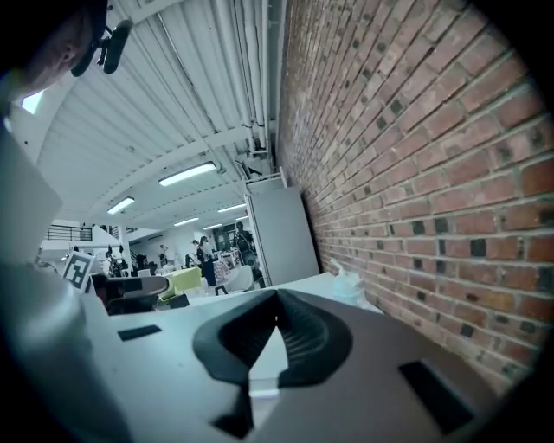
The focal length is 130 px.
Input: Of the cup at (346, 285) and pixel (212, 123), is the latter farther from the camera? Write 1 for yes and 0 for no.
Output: 1
